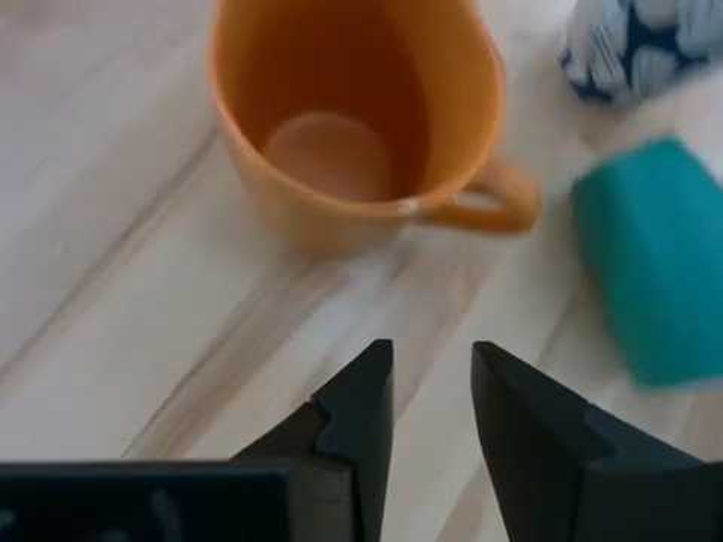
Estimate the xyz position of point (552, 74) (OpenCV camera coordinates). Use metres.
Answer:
(0.107, -0.111, 0.268)

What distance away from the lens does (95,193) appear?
21.1 cm

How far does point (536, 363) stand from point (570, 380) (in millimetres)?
20

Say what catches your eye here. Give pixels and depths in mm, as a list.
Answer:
- orange mug (354, 122): 230 mm

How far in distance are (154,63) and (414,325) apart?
168mm

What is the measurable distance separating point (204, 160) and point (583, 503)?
0.679 feet

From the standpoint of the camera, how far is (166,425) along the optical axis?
7.89 inches

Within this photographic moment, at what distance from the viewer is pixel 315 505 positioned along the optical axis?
0.138 feet

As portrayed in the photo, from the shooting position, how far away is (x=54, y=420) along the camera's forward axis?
0.193 m

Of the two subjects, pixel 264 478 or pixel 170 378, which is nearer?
pixel 264 478

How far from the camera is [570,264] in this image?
0.250 metres

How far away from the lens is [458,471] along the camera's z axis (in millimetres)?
220

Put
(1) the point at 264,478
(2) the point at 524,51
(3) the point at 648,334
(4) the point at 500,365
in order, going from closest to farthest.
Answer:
1. (1) the point at 264,478
2. (4) the point at 500,365
3. (3) the point at 648,334
4. (2) the point at 524,51

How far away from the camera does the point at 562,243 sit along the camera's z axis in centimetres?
25.1

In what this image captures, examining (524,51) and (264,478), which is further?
(524,51)

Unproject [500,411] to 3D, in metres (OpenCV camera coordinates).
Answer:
(0.024, 0.025, 0.084)

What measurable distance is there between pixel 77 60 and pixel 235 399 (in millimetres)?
163

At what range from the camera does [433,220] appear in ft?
0.639
